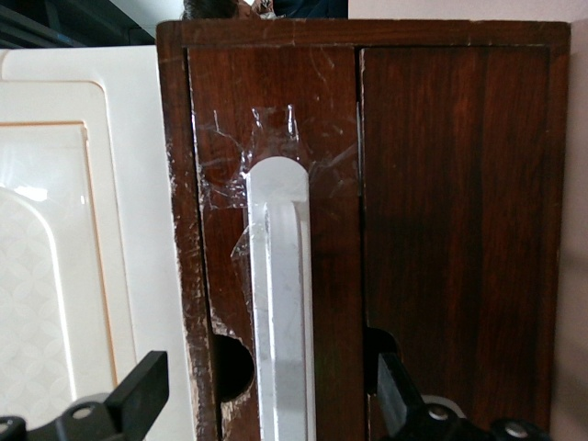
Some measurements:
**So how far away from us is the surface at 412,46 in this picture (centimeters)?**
It's about 17.7cm away.

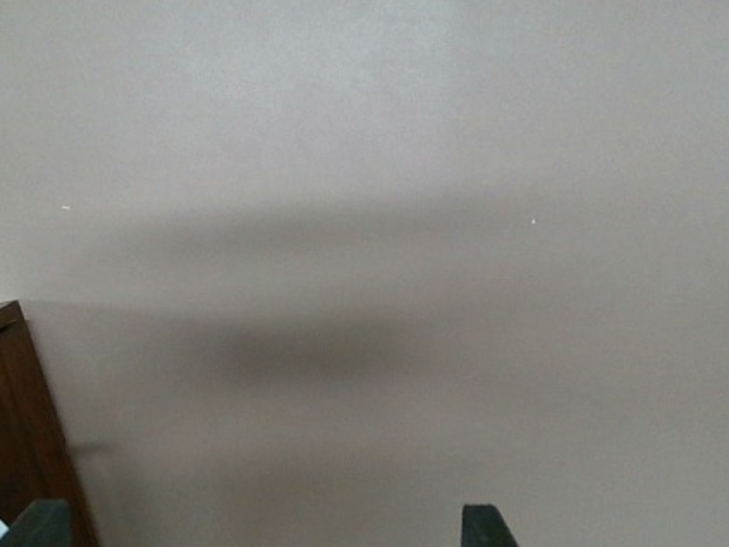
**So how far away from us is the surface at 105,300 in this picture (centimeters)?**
It's about 47.9cm away.

